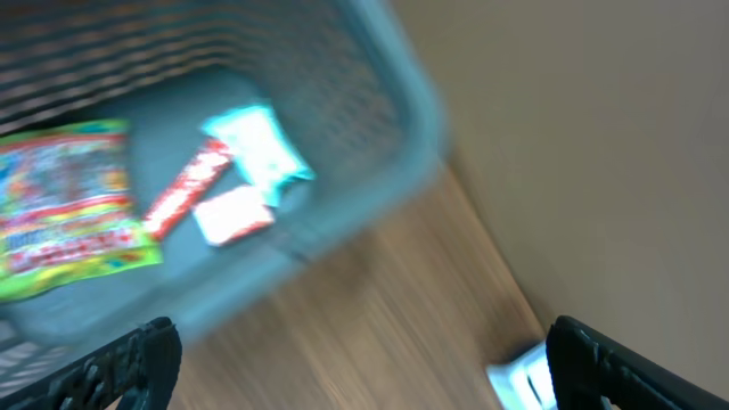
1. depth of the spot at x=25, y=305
0.371 metres.
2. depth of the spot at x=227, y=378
0.459 metres.
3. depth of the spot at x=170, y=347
0.091 metres.
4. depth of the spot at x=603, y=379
0.074 metres.
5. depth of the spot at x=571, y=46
0.418 metres.
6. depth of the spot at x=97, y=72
0.373 metres.
